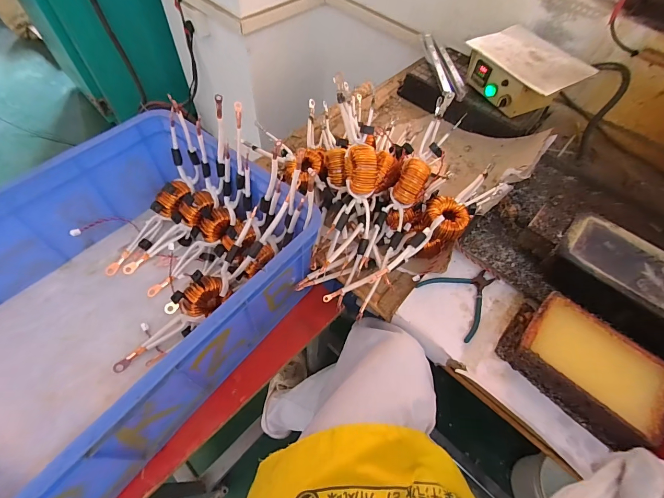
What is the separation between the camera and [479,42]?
83.2 centimetres

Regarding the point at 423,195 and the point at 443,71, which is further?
the point at 443,71

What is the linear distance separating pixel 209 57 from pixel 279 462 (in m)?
1.37

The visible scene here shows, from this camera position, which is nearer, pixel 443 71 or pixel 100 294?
pixel 100 294

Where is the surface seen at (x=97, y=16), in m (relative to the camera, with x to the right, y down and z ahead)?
(-0.856, -0.849, 1.277)

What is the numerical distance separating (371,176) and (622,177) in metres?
0.73

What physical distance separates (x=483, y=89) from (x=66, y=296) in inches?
40.58

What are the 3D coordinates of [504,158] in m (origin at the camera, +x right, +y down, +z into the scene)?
(0.405, -0.211, 0.772)

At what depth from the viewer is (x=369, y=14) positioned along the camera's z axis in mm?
1218

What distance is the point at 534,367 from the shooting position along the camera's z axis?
19.34 inches

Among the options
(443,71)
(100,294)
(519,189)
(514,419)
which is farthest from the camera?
(443,71)

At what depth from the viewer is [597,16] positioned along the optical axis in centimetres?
78.3

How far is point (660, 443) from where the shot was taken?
1.360 ft

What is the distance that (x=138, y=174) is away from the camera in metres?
0.68

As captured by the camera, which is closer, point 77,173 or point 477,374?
point 477,374

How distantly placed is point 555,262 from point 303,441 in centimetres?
50.6

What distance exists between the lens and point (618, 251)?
570mm

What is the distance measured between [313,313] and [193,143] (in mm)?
385

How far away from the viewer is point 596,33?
797 millimetres

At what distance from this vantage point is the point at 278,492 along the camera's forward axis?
40.3cm

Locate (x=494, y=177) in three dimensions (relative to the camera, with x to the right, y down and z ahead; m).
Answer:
(0.370, -0.162, 0.746)

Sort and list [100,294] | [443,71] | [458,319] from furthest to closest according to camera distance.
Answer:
[443,71] > [100,294] > [458,319]

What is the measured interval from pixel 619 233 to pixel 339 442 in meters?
0.60
